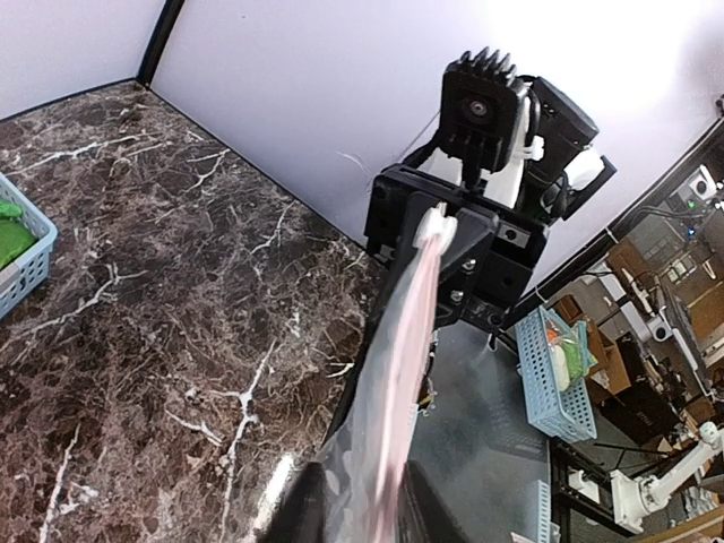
What's the depth to pixel column 231, row 431 (centimetres)?
Answer:
39.6
Give the range difference of pixel column 258, row 266 relative to pixel column 455, row 291. I need it in centimetres.
Answer:
38.5
How far apart are pixel column 258, row 266 and pixel column 643, row 265 in real space, point to point (centimetres)?
Answer:
75.0
What's the distance from my viewpoint to pixel column 643, row 265 (centimetres)?
Answer:
64.9
